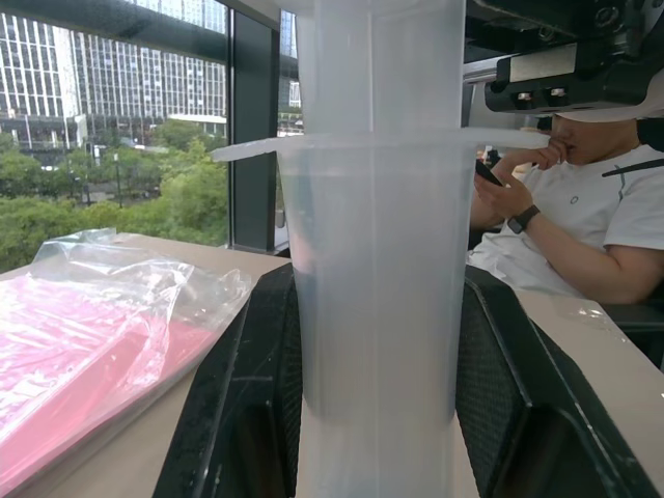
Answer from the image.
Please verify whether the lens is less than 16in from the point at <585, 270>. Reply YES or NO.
NO
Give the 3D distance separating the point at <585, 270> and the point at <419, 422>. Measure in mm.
approx. 875mm
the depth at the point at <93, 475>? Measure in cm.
approx. 24cm
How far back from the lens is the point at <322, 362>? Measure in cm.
approx. 8cm
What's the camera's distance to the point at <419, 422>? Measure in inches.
approx. 3in
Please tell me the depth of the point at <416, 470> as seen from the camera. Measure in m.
approx. 0.09m
